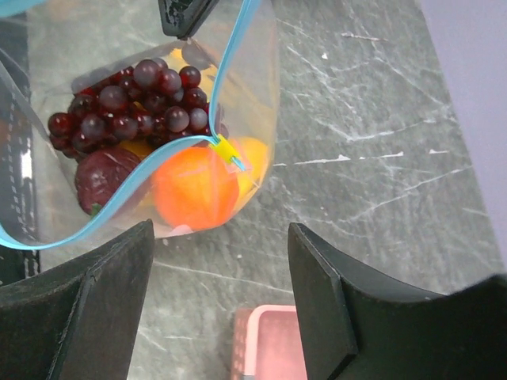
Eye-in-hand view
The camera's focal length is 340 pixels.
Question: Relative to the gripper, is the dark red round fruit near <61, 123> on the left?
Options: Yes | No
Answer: Yes

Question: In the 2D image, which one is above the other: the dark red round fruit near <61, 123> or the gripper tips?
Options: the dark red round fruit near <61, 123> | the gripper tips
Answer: the dark red round fruit near <61, 123>

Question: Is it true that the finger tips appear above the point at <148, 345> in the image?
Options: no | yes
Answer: yes

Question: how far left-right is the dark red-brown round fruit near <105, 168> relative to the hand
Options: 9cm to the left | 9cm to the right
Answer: 9cm to the left

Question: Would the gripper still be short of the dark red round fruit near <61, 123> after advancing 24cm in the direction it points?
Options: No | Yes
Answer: No

